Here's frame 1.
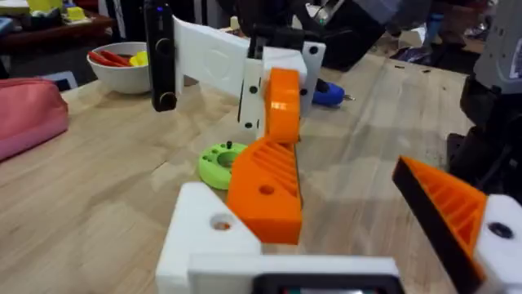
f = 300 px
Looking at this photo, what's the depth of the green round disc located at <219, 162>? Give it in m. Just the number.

0.428

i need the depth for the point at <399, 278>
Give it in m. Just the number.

0.105

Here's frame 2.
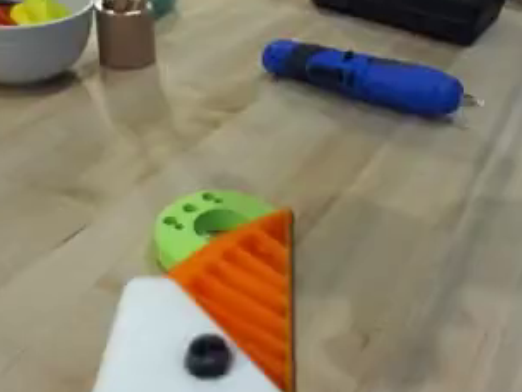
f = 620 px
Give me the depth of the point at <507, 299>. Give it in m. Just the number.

0.409

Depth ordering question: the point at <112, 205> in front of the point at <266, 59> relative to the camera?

yes

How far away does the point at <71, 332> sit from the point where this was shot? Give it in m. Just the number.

0.366

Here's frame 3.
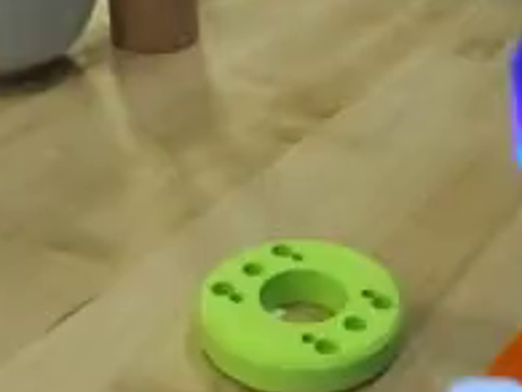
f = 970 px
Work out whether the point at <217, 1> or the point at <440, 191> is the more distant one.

point at <217, 1>

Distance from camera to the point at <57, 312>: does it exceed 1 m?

no

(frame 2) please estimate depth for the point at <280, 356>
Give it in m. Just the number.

0.142

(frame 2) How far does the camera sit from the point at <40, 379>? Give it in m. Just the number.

0.339

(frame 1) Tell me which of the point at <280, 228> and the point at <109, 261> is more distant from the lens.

point at <109, 261>

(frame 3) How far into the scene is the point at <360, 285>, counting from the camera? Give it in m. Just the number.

0.427

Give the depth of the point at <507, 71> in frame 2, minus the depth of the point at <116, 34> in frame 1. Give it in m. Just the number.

-1.893

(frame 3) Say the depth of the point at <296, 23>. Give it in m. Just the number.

0.726

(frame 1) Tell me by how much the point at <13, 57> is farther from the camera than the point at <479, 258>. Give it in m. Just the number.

2.675

